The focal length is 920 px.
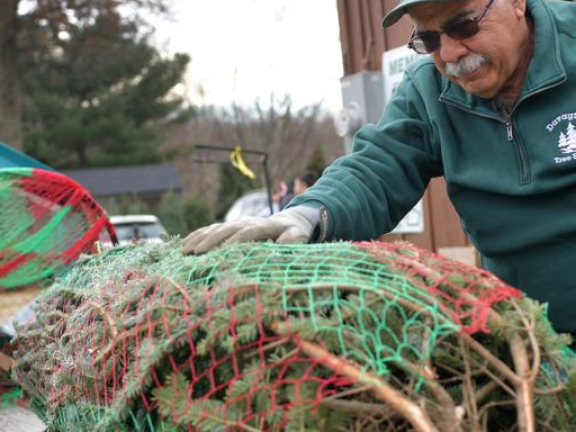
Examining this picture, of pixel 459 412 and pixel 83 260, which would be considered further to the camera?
pixel 83 260

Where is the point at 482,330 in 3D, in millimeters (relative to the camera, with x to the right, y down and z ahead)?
(403, 237, 1891)

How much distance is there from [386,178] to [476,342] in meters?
0.95

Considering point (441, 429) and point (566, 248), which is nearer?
point (441, 429)

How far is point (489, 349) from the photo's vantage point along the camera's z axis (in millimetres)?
1983

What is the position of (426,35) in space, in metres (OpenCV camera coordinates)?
(0.37, -0.47, 2.43)

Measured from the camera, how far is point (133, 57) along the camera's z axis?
34.3 meters

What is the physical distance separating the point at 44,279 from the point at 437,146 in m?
2.94

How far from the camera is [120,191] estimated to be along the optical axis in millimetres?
41958

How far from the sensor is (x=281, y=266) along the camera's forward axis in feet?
6.69

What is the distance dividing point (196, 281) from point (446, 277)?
1.87ft

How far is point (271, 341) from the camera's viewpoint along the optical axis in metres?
1.85

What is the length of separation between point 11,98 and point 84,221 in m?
19.8

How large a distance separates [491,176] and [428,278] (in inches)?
22.6

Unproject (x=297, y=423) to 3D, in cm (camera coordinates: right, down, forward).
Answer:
(2, 39, 172)

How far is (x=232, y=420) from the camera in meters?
1.79

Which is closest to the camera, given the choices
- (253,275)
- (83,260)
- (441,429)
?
(441,429)

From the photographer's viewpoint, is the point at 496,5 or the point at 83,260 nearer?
the point at 496,5

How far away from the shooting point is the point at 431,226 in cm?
643

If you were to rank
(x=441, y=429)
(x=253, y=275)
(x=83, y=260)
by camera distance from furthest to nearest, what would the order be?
(x=83, y=260), (x=253, y=275), (x=441, y=429)

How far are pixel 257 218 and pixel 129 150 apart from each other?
3251 cm

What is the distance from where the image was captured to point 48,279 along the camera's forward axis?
502cm

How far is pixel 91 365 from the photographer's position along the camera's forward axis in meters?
2.33
